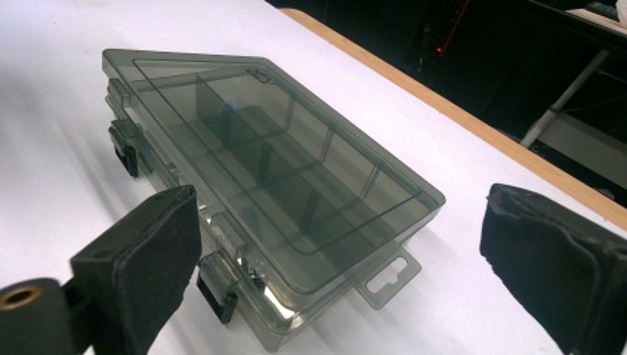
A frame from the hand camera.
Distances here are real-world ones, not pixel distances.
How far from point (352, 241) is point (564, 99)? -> 154.3 cm.
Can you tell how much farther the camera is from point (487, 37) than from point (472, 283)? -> 129.1 cm.
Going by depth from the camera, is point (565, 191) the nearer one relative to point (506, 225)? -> No.
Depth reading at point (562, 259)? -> 6.6 cm.
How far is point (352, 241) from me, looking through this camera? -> 14.6 cm.
